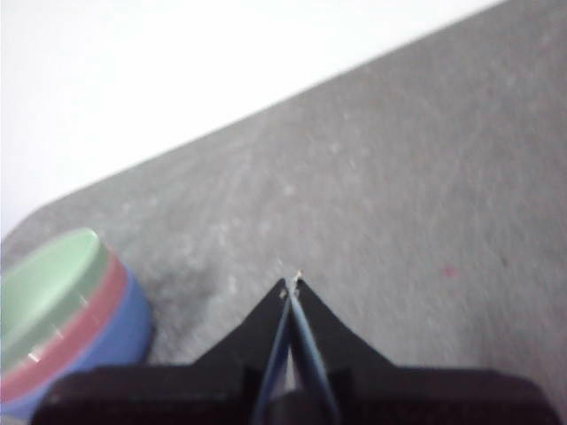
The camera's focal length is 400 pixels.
Operator: Depth comparison between pixel x=221, y=119 and pixel x=45, y=259: which is farther?
Robot: pixel x=221, y=119
Operator: what is distance of pixel x=151, y=40 to the camera
(Unit: inches) Just the number.
Robot: 29.2
Operator: Is the blue bowl nearer than 7 in to the camera or not? Answer "not visible" if you can't see it.
Robot: No
Operator: whether the green bowl is farther from the viewer than pixel x=39, y=127
Answer "not visible" if you can't see it.
Robot: No
Operator: Depth to the red bowl, please. (Unit: inches) Just the number. Answer "not visible" if you can't see it.
Robot: 11.3
